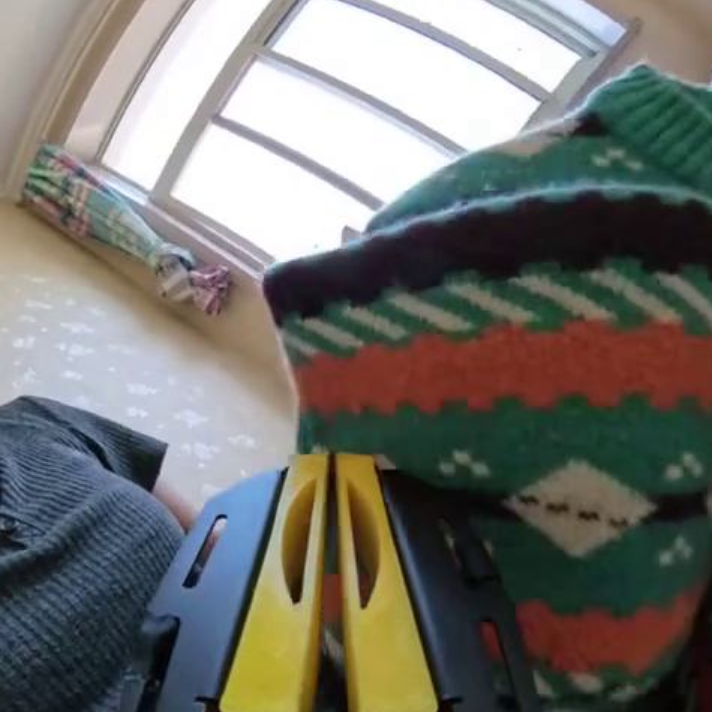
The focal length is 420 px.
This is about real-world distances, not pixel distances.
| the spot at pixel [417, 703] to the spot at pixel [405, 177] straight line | 185.5 centimetres. |
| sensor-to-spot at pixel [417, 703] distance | 4.9 centimetres. |
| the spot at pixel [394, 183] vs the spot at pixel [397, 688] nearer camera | The spot at pixel [397, 688]. |
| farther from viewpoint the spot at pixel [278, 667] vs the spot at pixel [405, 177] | The spot at pixel [405, 177]. |
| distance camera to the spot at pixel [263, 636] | 6.0 centimetres. |
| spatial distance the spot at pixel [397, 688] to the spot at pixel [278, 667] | 2.0 centimetres. |
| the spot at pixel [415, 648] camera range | 5.9 centimetres. |
